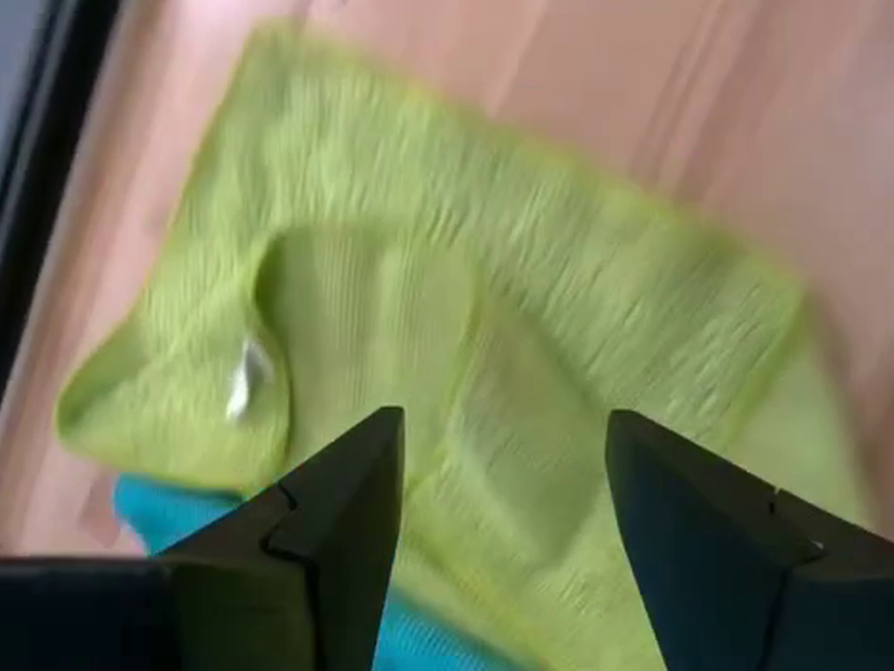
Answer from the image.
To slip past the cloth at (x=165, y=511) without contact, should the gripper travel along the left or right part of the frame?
Right
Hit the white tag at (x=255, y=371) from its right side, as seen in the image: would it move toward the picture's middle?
No
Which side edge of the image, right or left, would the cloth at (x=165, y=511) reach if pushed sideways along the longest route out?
Right
